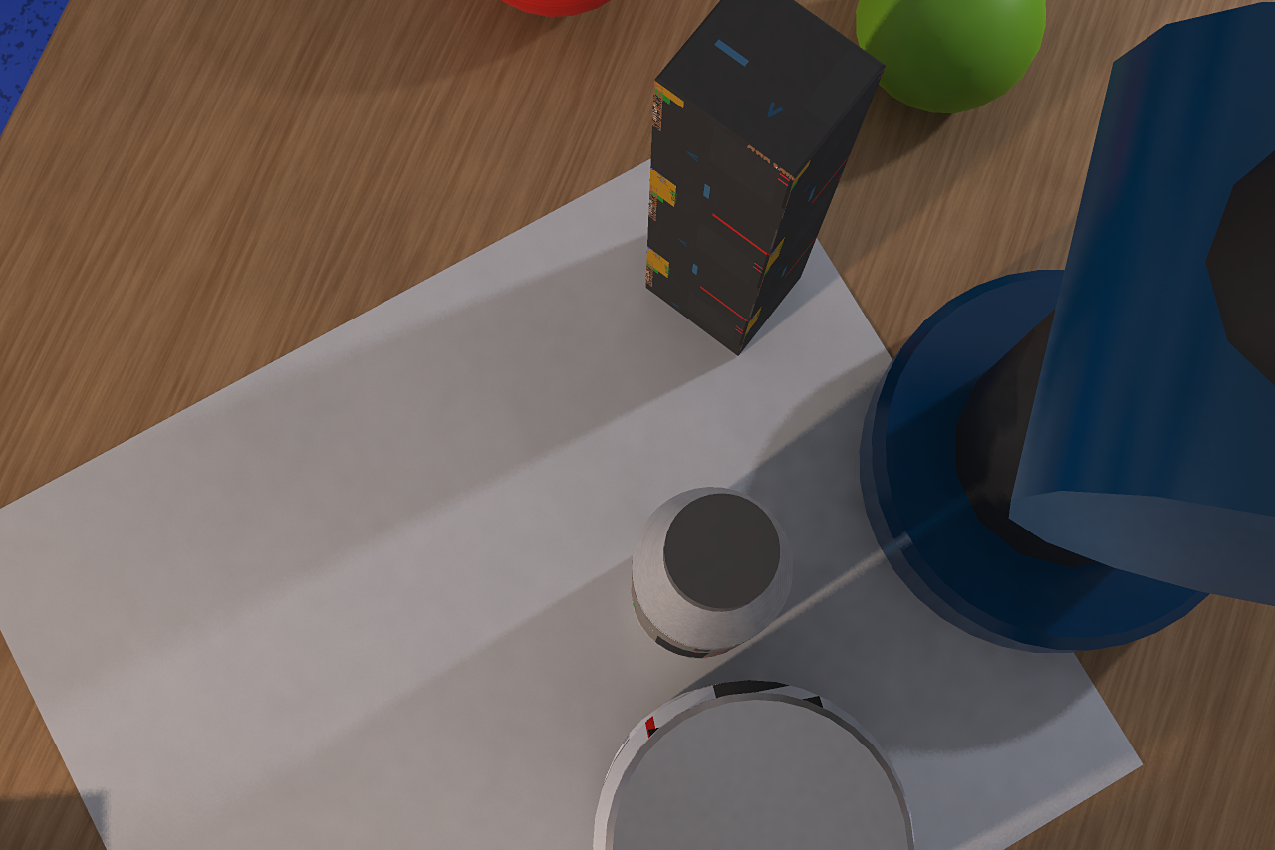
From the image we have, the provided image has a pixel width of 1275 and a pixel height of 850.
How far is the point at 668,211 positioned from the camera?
0.441 metres

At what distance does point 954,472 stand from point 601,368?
0.133 m

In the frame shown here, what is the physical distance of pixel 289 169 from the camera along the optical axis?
1.793ft

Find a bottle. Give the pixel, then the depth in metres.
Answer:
[709, 571], 0.375 metres

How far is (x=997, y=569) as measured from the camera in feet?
1.587

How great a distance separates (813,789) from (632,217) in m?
0.240

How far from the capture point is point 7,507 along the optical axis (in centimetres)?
52.1

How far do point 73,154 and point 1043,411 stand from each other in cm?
39.0

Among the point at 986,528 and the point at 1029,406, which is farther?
the point at 986,528

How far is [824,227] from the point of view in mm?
543

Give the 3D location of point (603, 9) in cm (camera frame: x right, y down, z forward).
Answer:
(-1.3, -16.0, 56.0)

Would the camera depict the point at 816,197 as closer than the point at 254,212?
Yes

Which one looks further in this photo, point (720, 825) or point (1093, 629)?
point (1093, 629)

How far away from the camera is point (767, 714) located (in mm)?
389

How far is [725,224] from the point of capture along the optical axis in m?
0.416

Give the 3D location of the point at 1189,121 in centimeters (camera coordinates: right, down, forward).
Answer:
(11.7, -6.4, 30.9)

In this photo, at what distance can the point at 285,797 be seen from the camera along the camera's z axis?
502 mm

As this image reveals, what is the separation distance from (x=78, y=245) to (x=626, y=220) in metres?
0.204
